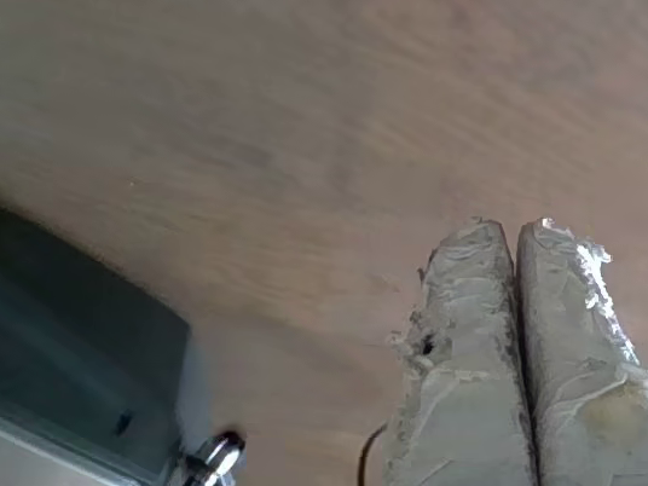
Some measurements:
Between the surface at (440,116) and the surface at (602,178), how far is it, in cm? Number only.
13.4
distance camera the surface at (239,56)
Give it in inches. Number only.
20.6
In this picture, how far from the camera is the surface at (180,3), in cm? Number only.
50.5
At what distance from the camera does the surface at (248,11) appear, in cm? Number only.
50.6
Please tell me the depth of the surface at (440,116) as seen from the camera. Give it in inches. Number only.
21.3
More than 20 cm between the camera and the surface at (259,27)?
yep
